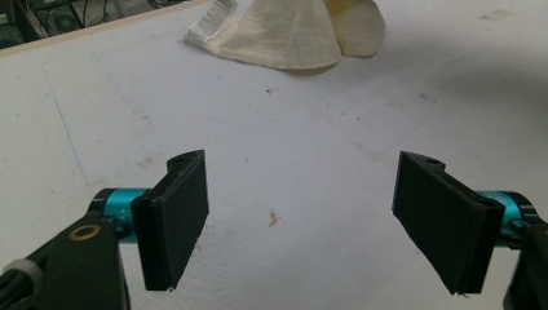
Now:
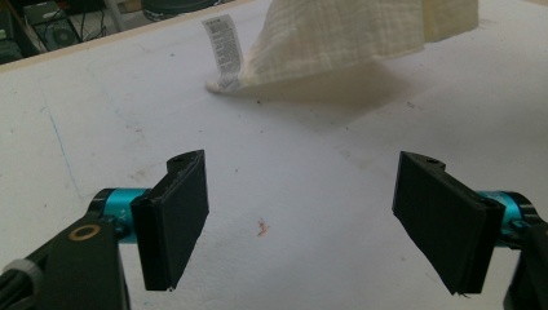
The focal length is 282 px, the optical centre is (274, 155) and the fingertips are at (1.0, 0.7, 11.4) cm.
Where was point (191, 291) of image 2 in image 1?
[202, 280]
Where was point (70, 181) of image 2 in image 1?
[77, 167]
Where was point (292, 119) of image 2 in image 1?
[303, 109]
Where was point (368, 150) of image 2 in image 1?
[381, 142]
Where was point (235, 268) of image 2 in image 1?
[246, 258]
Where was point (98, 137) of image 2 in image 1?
[105, 123]
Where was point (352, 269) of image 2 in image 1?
[363, 261]
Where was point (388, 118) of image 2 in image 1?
[401, 109]
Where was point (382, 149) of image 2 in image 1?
[395, 142]
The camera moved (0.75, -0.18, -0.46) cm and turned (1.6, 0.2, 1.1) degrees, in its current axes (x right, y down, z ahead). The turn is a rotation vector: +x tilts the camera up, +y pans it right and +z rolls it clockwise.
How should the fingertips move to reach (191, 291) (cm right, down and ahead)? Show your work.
In image 1: (202, 280)
Lens distortion: small
Corrected for the turn = (202, 280) rotated by (-1.6, -0.2, -1.1) degrees = (203, 291)
Parallax in x = 203 - 191 = 12 px
Pixels from centre = 203 - 274 = -71 px
Depth = (focal length * move right - pixels from centre * move ahead) / parallax = (282 * 0.75 - (-71) * (-0.46)) / 12 = (211.5 - 32.66) / 12 = 178.84 / 12 = 14.9 cm
Right of the camera = (x - centre x) * depth / focal length = (191 - 274) * 14.9 / 282 = -4.4 cm
Down from the camera = (y - centre y) * depth / focal length = (291 - 155) * 14.9 / 282 = 7.2 cm
Offset = (right, down, depth) - fingertips = (-4.4, 7.2, 14.9) - (1.0, 0.7, 11.4) = (-5.4, 6.5, 3.5) cm
Between the fingers? no
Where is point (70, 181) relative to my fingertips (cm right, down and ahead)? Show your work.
In image 1: (77, 167)
Lens distortion: small
Corrected for the turn = (77, 167) rotated by (-1.6, -0.2, -1.1) degrees = (76, 179)
Parallax in x = 76 - 70 = 6 px, too small to triangulate
Estimated depth ≈ 21.4 cm
Right of the camera ≈ -15.7 cm
Down from the camera ≈ 2.0 cm
Offset = (right, down, depth) - fingertips = (-15.7, 2.0, 21.4) - (1.0, 0.7, 11.4) = (-16.7, 1.3, 10.0) cm
Between the fingers? no
